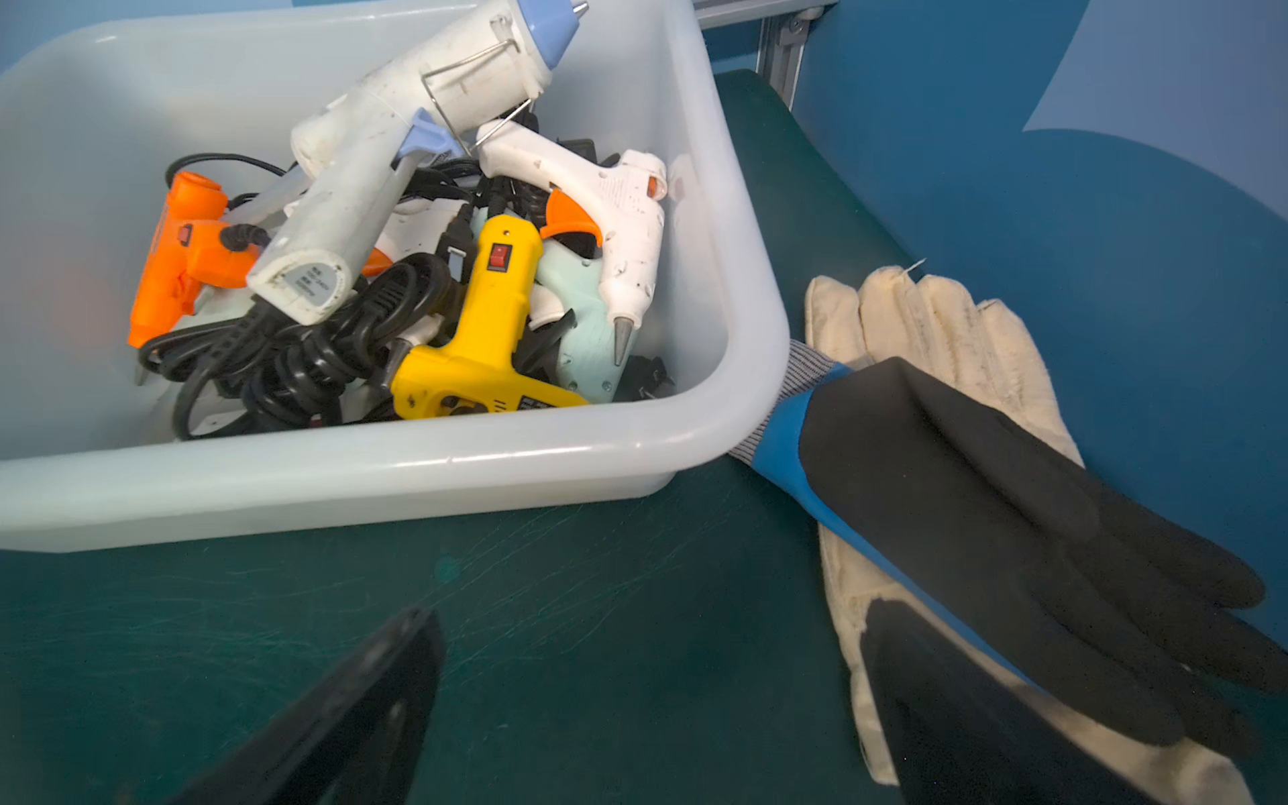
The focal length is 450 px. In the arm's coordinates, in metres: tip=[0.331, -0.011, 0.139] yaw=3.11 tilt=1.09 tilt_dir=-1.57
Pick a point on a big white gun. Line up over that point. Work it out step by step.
Big white gun: at (376, 175)
Where the gripper would land: (670, 694)
Gap right in the image ≈ -0.123 m
Gap up in the image ≈ 0.171 m
Image right, in the arm's axes = (cos(yaw), sin(yaw)) = (cos(3.11), sin(3.11)) = (-1.000, 0.032)
Image up, in the arm's axes = (-sin(yaw), cos(yaw)) = (-0.032, -1.000)
Move = gap right * image right + gap up * image up = -0.123 * (-1.000, 0.032) + 0.171 * (-0.032, -1.000) = (0.118, -0.175) m
New position = tip + move = (0.331, -0.011) + (0.118, -0.175) = (0.449, -0.186) m
Length of the move = sqrt(0.118^2 + (-0.175)^2) = 0.211 m
Lined up before the move (within 0.02 m)? 0.211 >= 0.02, so no
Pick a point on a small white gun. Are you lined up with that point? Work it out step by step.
Small white gun: at (624, 223)
Where the gripper would land: (670, 694)
Gap right in the image ≈ -0.019 m
Gap up in the image ≈ 0.197 m
Image right, in the arm's axes = (cos(yaw), sin(yaw)) = (cos(3.11), sin(3.11)) = (-1.000, 0.032)
Image up, in the arm's axes = (-sin(yaw), cos(yaw)) = (-0.032, -1.000)
Move = gap right * image right + gap up * image up = -0.019 * (-1.000, 0.032) + 0.197 * (-0.032, -1.000) = (0.013, -0.198) m
New position = tip + move = (0.331, -0.011) + (0.013, -0.198) = (0.344, -0.209) m
Length of the move = sqrt(0.013^2 + (-0.198)^2) = 0.198 m
Lined up (within 0.02 m)? 0.198 >= 0.02, so no
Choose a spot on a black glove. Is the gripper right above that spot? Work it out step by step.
Black glove: at (977, 502)
Where the gripper would land: (670, 694)
Gap right in the image ≈ 0.141 m
Gap up in the image ≈ 0.067 m
Image right, in the arm's axes = (cos(yaw), sin(yaw)) = (cos(3.11), sin(3.11)) = (-1.000, 0.032)
Image up, in the arm's axes = (-sin(yaw), cos(yaw)) = (-0.032, -1.000)
Move = gap right * image right + gap up * image up = 0.141 * (-1.000, 0.032) + 0.067 * (-0.032, -1.000) = (-0.143, -0.062) m
New position = tip + move = (0.331, -0.011) + (-0.143, -0.062) = (0.188, -0.073) m
Length of the move = sqrt((-0.143)^2 + (-0.062)^2) = 0.156 m
Lined up (within 0.02 m)? 0.156 >= 0.02, so no
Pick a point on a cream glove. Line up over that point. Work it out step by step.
Cream glove: at (926, 327)
Where the gripper would land: (670, 694)
Gap right in the image ≈ 0.163 m
Gap up in the image ≈ 0.179 m
Image right, in the arm's axes = (cos(yaw), sin(yaw)) = (cos(3.11), sin(3.11)) = (-1.000, 0.032)
Image up, in the arm's axes = (-sin(yaw), cos(yaw)) = (-0.032, -1.000)
Move = gap right * image right + gap up * image up = 0.163 * (-1.000, 0.032) + 0.179 * (-0.032, -1.000) = (-0.169, -0.174) m
New position = tip + move = (0.331, -0.011) + (-0.169, -0.174) = (0.162, -0.185) m
Length of the move = sqrt((-0.169)^2 + (-0.174)^2) = 0.243 m
Lined up before the move (within 0.02 m)? 0.243 >= 0.02, so no
